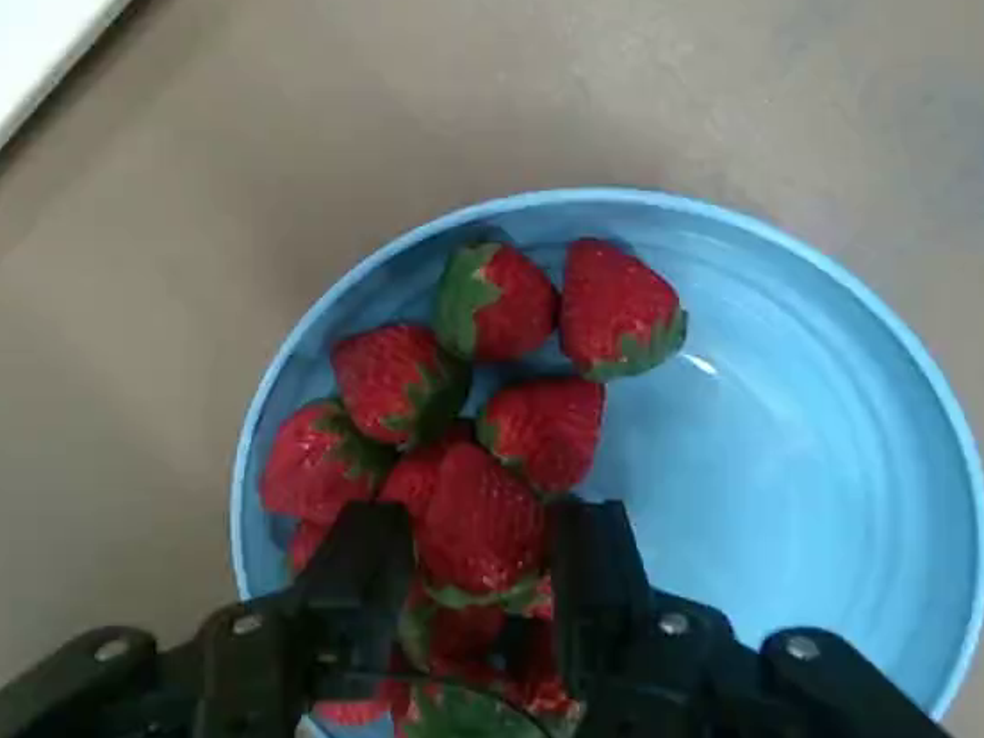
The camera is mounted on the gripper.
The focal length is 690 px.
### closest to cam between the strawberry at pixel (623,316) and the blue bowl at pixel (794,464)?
the strawberry

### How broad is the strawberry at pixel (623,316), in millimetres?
29 mm

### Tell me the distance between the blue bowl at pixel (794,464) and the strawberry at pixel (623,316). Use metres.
0.072 m

